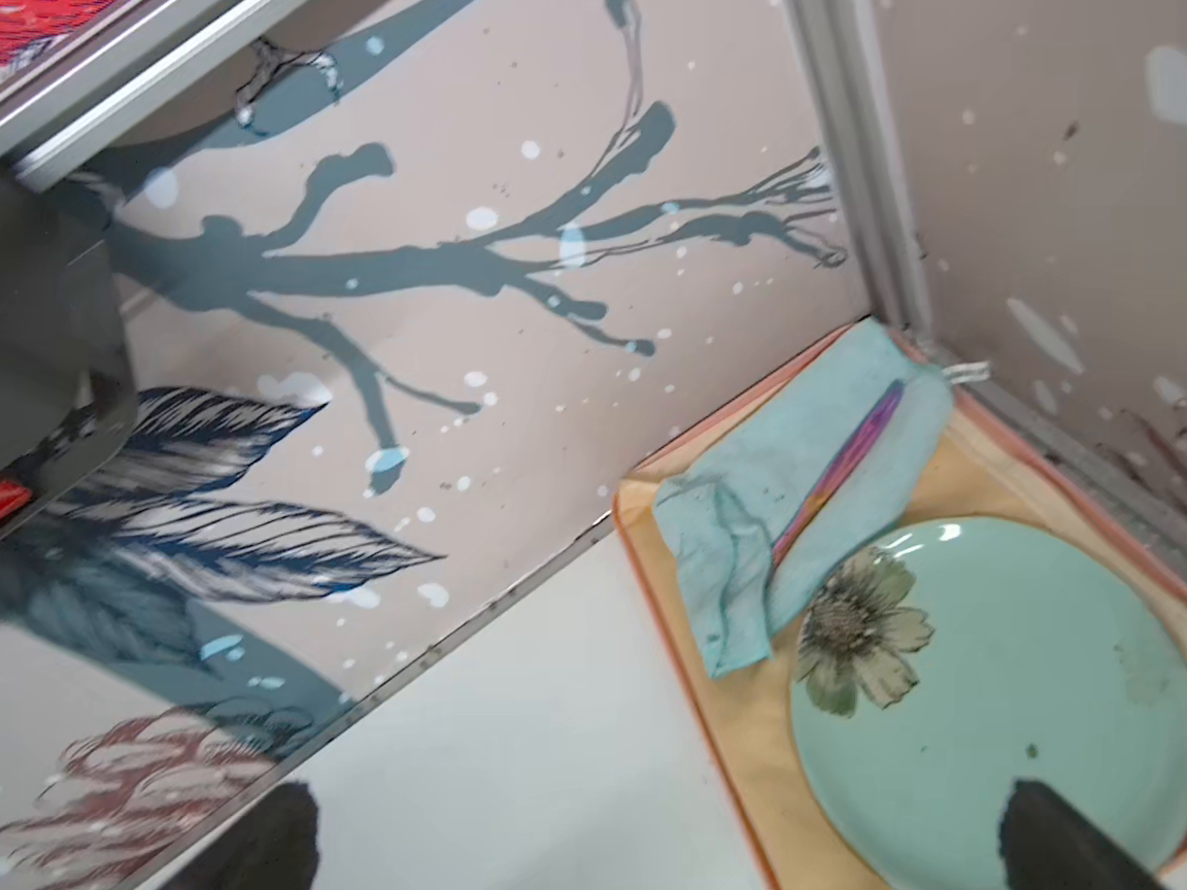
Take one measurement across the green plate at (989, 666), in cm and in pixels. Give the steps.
Physical size ~ 19.5 cm
Edges: (809, 782), (1173, 643)
Size in pixels = sqrt((1173 - 809)**2 + (782 - 643)**2) = 390 px
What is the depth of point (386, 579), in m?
0.567
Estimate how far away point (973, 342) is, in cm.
55.7
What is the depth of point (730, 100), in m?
0.472
